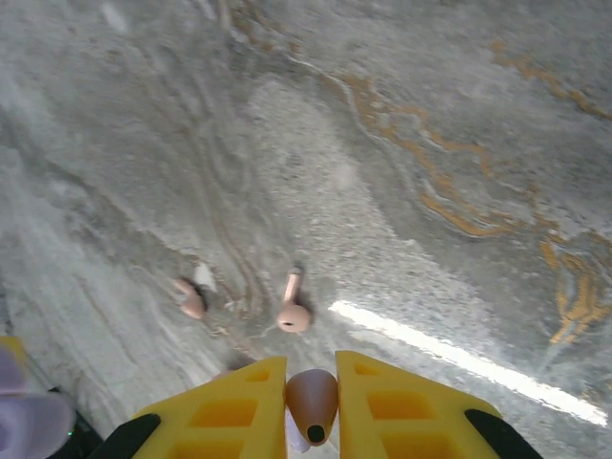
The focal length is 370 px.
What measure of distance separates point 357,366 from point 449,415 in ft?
0.080

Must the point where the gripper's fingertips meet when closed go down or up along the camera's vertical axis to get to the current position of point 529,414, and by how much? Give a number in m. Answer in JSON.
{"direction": "down", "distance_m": 0.031}

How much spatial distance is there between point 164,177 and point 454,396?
0.225 m

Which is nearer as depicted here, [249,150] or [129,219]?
[249,150]

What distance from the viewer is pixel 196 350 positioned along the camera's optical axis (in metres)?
0.269

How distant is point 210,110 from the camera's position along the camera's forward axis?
0.668 feet

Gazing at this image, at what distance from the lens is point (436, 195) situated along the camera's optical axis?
138 mm

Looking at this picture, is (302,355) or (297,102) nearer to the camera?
(297,102)

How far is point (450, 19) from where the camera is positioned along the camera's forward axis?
0.122 metres

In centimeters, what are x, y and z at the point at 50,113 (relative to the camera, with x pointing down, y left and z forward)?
(-10.6, 23.6, 33.8)

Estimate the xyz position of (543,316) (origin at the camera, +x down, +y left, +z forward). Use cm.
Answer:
(2.9, -7.9, 12.4)

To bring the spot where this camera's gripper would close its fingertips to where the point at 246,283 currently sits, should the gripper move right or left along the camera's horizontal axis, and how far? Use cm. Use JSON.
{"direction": "left", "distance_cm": 3.7}

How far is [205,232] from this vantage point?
0.231 m

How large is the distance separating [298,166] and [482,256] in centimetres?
8.8

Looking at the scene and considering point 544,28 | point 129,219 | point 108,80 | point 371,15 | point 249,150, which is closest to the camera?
point 544,28

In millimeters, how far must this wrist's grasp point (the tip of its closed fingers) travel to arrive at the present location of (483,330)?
78

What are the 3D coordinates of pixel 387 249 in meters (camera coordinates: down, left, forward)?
(0.008, -0.033, 0.155)

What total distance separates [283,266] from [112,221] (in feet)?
0.622

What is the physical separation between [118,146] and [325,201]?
0.189 metres

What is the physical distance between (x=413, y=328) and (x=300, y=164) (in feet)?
0.287

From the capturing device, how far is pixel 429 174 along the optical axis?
13.7cm

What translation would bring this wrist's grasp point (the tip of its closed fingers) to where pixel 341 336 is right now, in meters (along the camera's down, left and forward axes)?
(0.016, -0.015, 0.088)

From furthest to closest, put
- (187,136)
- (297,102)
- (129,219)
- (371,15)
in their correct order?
(129,219)
(187,136)
(297,102)
(371,15)

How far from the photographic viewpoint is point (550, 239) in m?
0.118

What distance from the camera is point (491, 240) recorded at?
5.08 inches

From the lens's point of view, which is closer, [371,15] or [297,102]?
[371,15]

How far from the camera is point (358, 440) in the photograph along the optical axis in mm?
57
